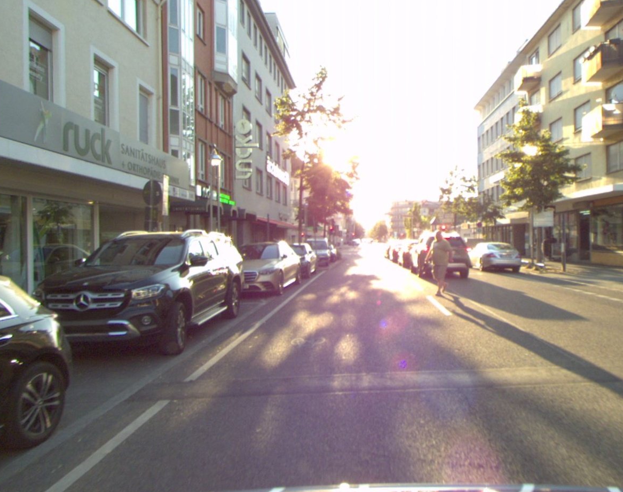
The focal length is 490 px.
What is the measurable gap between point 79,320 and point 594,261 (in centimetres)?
2712

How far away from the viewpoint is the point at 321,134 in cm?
2537

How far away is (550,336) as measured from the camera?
24.5ft

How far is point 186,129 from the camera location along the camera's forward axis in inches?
716

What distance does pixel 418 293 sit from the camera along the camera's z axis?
1358 cm

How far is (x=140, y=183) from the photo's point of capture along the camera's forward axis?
12.7m

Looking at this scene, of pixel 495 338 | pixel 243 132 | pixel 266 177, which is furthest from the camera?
pixel 266 177

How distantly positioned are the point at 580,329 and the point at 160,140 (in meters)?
13.9

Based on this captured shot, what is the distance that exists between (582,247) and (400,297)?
2051cm

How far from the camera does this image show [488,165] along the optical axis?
4917 cm

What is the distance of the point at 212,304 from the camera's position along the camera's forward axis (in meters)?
8.63

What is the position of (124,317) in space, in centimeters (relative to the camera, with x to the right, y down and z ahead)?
(-226, 88, 635)

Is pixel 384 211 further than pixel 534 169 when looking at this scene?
Yes

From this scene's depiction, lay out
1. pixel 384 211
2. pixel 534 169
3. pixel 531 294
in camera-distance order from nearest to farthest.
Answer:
pixel 531 294 < pixel 534 169 < pixel 384 211

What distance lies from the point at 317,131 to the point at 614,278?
629 inches

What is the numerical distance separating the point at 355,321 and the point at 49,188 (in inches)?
266

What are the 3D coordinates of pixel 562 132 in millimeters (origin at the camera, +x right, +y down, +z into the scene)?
(16740, -7482, 30167)

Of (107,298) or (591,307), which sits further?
(591,307)

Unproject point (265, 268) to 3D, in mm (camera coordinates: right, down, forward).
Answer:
(-1123, 614, 13518)

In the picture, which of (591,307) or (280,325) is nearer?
(280,325)

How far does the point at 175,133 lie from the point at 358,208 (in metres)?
23.3

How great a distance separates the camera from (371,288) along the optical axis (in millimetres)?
15346

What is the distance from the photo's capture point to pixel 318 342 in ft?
25.8
